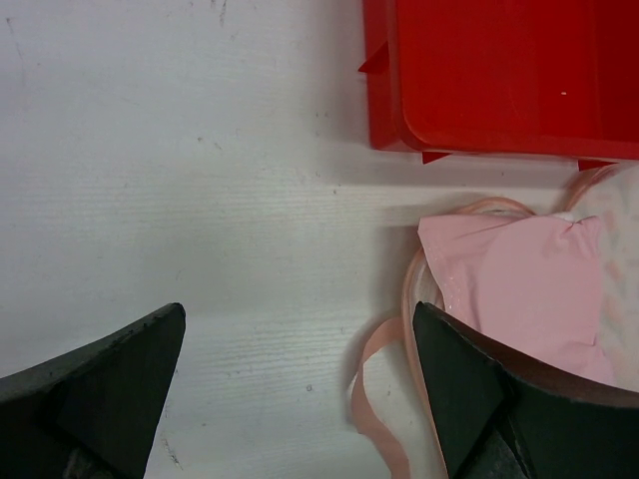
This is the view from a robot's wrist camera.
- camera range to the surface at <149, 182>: 25 cm
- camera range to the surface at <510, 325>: 28 cm
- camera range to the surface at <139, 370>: 11 cm
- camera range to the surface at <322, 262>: 29 cm
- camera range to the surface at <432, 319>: 13 cm
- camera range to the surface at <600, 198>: 38 cm
